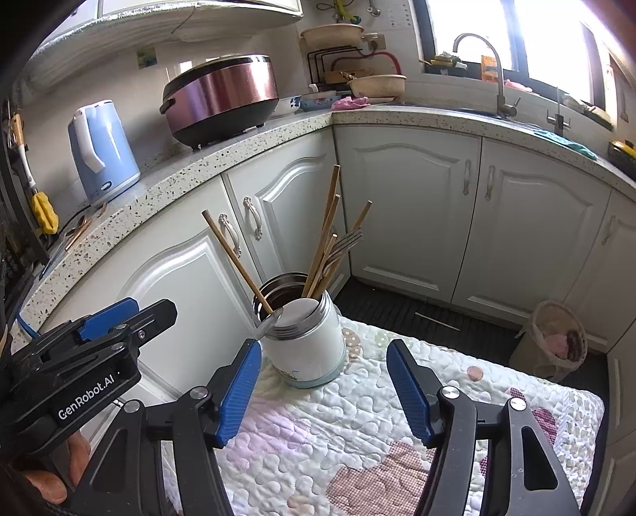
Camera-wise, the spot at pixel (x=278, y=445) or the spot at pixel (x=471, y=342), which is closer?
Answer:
The spot at pixel (x=278, y=445).
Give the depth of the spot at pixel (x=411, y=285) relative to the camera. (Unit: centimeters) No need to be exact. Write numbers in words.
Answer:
Ninety-six centimetres.
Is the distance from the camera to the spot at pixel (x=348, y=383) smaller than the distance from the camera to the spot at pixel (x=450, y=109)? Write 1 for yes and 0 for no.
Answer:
1
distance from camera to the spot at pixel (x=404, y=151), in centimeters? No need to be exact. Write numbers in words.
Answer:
Sixty-two centimetres.
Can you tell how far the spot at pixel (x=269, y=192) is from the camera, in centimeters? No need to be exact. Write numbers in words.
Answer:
Fifty-five centimetres.
